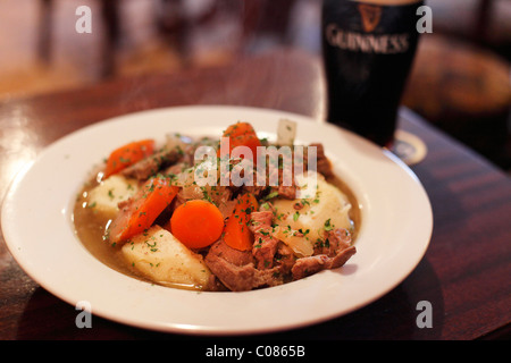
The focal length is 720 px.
* **additional distance the spot at <340, 99> beyond the carrot slice located at <142, 209>:** 152 mm
* **additional distance the spot at <488, 178> beyond the potato chunk located at <166, 259>:** 140 mm
* **additional distance the spot at <353, 17> beyond the spot at <310, 310>:** 175 mm
* **depth to the meat chunk located at <240, 269>:** 420 mm
* **the carrot slice located at <142, 209>–the potato chunk located at <166, 259> distance:** 39 mm
